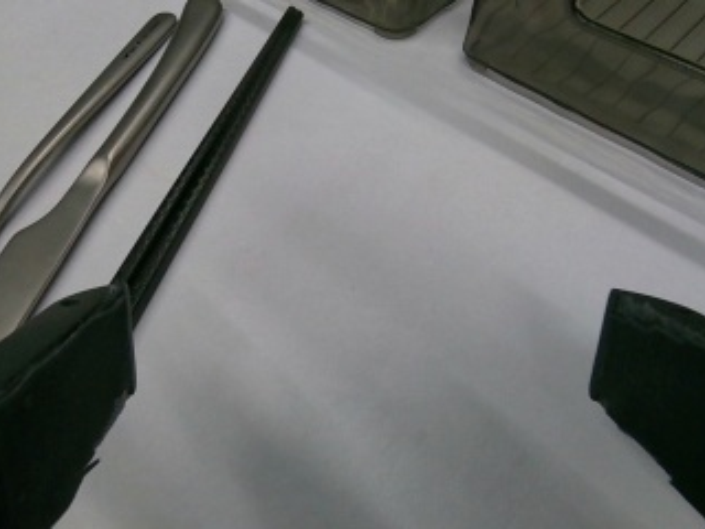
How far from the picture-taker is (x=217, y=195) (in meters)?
0.16

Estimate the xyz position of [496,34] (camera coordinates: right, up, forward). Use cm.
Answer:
(5.1, 8.3, 17.6)

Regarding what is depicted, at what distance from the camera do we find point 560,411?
12.1cm

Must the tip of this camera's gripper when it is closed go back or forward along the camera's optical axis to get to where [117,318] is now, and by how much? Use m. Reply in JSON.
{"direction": "back", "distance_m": 0.039}

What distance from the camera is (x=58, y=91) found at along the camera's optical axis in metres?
0.18

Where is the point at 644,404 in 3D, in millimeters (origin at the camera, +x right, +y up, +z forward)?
(45, -22, 78)

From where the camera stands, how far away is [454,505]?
4.27 inches

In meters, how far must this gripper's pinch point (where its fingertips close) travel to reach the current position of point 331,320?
0.02

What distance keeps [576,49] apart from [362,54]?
0.258 feet

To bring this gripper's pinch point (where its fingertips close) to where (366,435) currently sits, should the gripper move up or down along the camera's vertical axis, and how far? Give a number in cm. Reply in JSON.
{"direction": "down", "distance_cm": 3.5}

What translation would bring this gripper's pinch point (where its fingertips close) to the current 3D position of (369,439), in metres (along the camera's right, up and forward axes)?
(0.004, -0.036, 0.003)

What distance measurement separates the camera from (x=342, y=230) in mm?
149

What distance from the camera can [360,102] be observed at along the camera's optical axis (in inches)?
7.10

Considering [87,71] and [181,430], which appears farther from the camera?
[87,71]

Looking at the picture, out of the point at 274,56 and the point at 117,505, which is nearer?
the point at 117,505

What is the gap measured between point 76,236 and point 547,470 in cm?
14.5

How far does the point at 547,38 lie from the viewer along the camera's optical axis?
0.16 meters

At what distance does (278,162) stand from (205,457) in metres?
0.10

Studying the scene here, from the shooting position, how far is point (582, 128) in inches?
6.83

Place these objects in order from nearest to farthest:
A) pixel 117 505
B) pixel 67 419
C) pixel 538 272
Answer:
pixel 67 419 → pixel 117 505 → pixel 538 272

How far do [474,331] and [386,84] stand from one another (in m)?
0.10

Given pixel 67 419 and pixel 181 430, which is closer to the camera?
pixel 67 419

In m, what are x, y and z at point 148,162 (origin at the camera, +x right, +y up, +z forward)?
(-0.072, 0.036, 0.164)

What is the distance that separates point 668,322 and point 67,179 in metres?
0.17

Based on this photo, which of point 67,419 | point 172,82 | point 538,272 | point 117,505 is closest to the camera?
point 67,419

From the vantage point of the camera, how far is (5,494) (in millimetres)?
51

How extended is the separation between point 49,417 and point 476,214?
12.7cm
